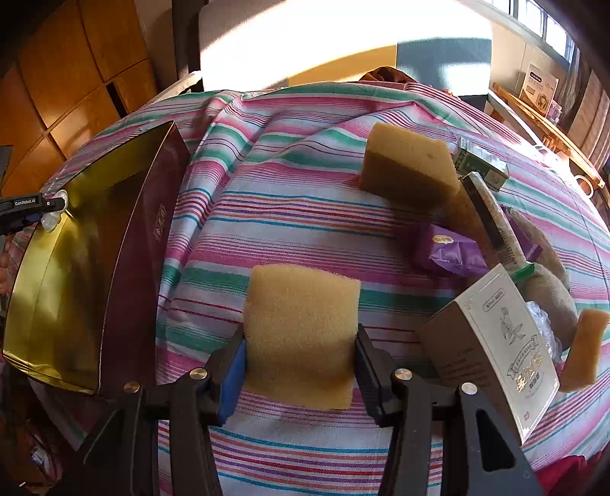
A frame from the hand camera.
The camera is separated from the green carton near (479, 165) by 0.188 m.
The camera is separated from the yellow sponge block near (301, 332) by 0.101 m.
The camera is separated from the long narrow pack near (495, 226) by 0.126 m.
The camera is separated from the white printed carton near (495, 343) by 0.079 m.
